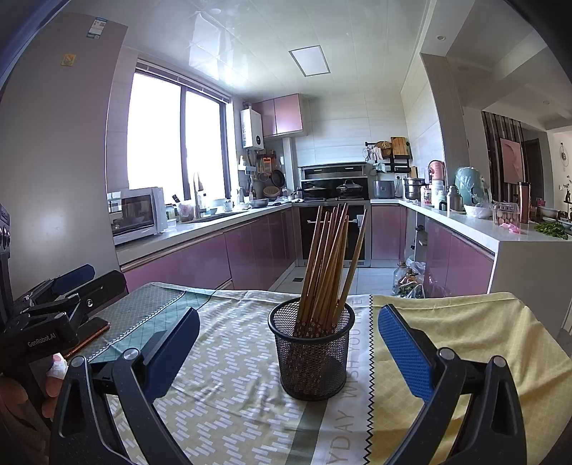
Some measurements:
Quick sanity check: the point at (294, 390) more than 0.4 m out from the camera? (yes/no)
No
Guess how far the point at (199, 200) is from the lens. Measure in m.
1.737
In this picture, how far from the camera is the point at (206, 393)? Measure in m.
0.217
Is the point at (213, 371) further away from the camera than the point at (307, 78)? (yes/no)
No
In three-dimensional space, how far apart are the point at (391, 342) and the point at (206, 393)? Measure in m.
0.238
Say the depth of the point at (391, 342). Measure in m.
0.094
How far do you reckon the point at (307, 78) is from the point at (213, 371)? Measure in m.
2.788
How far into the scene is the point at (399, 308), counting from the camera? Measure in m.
0.358
